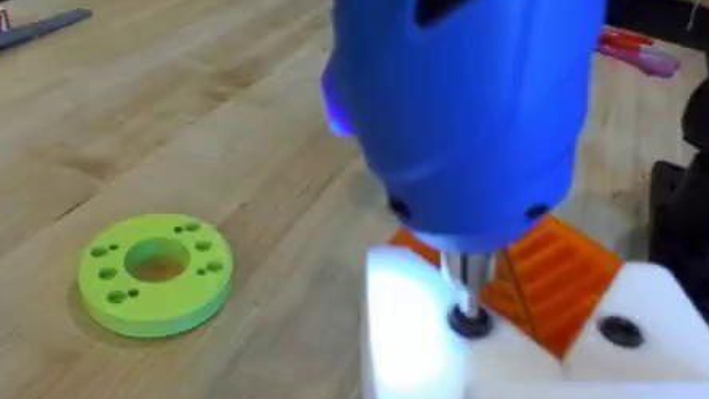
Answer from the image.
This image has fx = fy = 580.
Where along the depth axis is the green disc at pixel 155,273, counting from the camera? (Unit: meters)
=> 0.361
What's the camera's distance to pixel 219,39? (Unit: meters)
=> 0.644
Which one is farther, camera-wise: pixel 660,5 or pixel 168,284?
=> pixel 660,5
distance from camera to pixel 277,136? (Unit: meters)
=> 0.511
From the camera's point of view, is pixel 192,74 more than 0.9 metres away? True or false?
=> false
